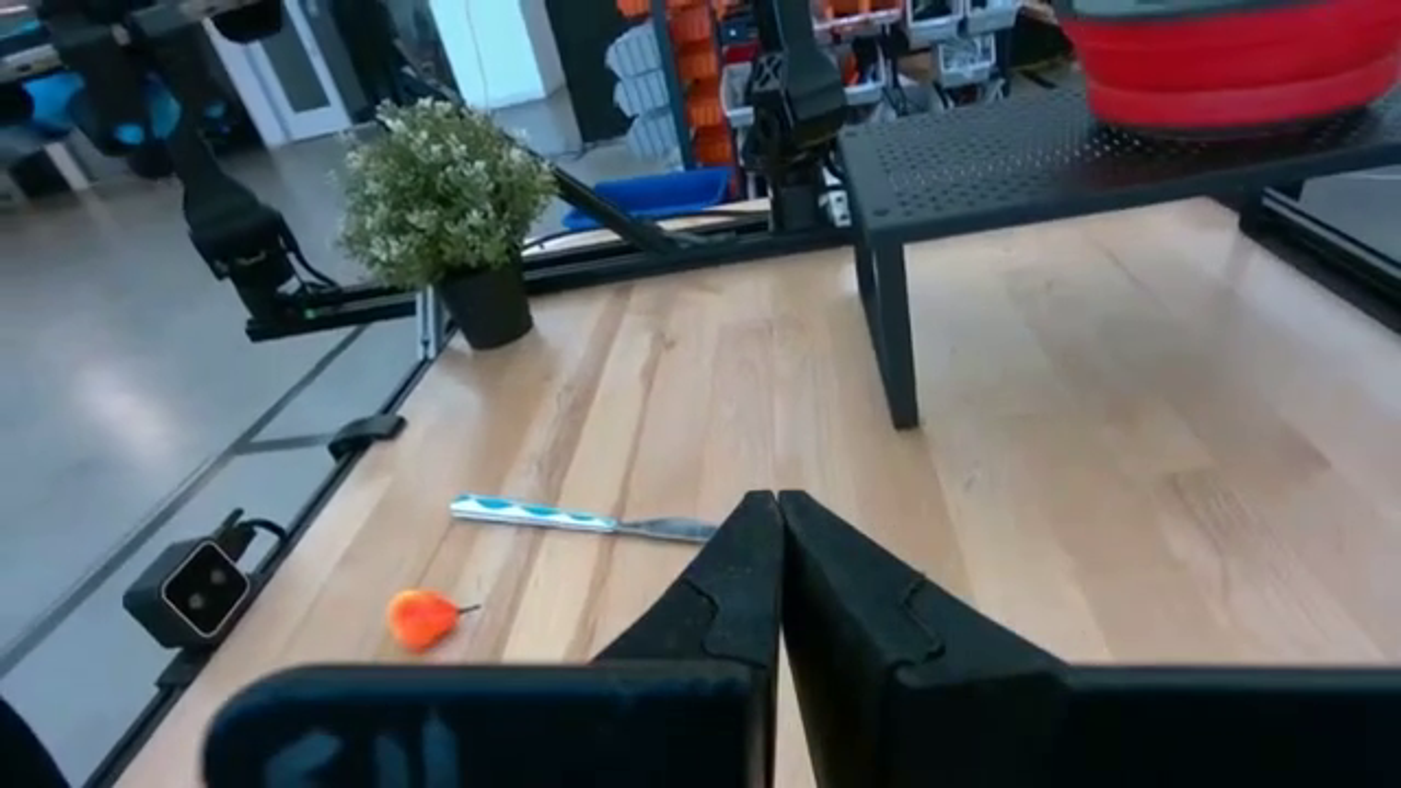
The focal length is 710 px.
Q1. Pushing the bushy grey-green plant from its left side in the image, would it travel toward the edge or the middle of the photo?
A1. the middle

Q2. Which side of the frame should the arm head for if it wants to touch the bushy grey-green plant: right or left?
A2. left

